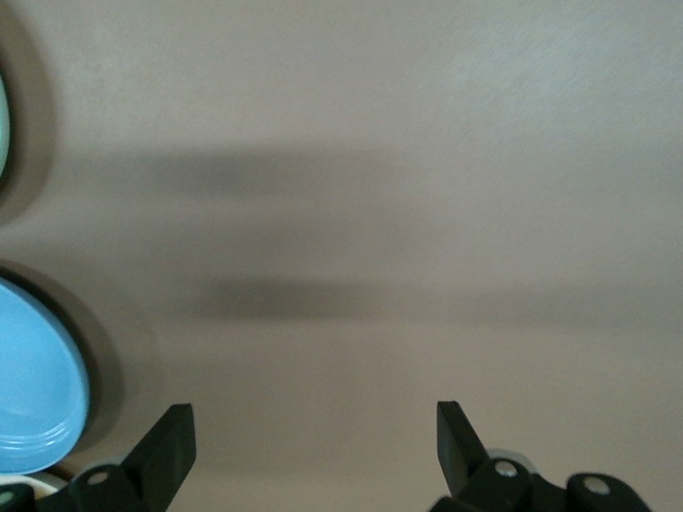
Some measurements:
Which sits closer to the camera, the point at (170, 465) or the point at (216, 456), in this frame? point at (170, 465)
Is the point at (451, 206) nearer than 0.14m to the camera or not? No
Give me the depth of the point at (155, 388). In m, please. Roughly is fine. 0.35
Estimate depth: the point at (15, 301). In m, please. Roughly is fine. 0.31
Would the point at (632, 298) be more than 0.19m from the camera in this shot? Yes
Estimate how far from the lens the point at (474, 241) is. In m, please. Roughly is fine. 0.28
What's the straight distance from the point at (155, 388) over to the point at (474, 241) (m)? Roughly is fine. 0.29
